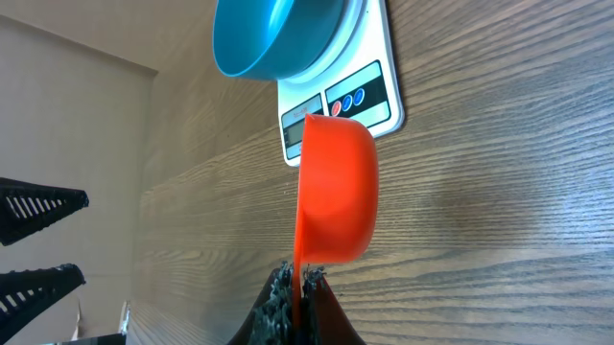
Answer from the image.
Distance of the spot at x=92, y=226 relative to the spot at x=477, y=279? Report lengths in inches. About 35.0 in.
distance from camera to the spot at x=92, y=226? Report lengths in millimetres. That's 797 mm.
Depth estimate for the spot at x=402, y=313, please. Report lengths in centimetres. About 24.4 cm from the camera.
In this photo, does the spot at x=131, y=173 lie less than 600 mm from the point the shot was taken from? No
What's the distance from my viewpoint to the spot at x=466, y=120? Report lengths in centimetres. It's roughly 22.8 cm from the lens.
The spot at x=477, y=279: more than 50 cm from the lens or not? No
